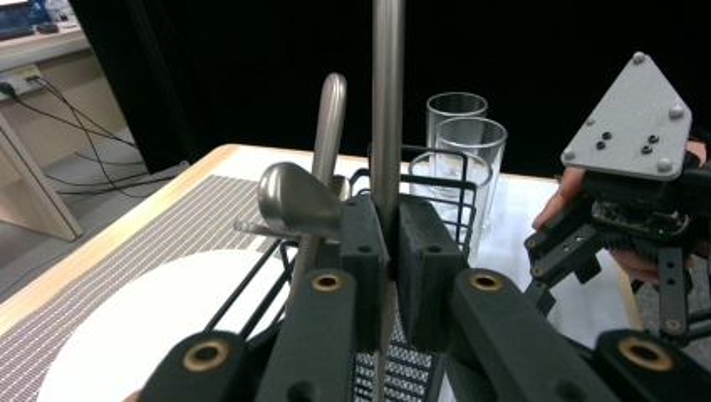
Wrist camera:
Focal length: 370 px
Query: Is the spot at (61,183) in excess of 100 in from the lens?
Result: No
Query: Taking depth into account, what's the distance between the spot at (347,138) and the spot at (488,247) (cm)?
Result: About 100.0 cm
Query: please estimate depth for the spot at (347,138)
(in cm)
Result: About 131.3 cm
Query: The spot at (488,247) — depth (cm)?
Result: About 36.5 cm
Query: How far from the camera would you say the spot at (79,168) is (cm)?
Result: About 201.9 cm
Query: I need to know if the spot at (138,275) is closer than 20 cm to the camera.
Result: No
